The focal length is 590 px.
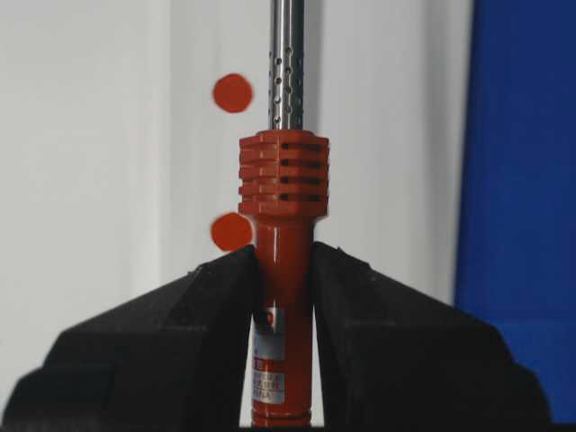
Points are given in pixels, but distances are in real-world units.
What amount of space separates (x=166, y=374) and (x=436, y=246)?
0.23m

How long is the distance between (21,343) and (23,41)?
0.458 ft

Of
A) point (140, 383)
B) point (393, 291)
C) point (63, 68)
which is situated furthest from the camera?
point (63, 68)

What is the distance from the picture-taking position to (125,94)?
0.26 metres

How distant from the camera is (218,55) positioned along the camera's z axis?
25.7cm

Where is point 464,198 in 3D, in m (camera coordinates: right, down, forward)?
(0.087, -0.013, 0.282)

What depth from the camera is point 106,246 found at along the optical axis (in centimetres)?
27.4

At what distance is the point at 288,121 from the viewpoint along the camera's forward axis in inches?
6.03

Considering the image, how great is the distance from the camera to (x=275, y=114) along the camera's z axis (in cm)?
15.4

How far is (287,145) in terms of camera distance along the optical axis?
148mm

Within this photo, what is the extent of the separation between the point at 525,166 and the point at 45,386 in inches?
10.19

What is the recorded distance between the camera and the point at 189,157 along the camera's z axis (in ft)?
0.88

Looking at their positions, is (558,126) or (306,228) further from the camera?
(558,126)

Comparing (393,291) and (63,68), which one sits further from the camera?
(63,68)

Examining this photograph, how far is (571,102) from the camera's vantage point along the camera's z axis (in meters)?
0.27

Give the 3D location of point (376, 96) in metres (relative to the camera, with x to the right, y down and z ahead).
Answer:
(0.042, -0.058, 0.268)

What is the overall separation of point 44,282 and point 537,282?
0.793 feet

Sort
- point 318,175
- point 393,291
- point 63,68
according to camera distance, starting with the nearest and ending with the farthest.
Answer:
1. point 393,291
2. point 318,175
3. point 63,68

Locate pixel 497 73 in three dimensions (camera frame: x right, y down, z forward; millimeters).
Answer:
(98, -70, 269)

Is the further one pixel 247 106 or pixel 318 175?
pixel 247 106

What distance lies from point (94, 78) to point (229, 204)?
8.1 centimetres

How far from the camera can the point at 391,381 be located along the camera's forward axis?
0.07m

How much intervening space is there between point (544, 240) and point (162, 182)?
0.617 feet
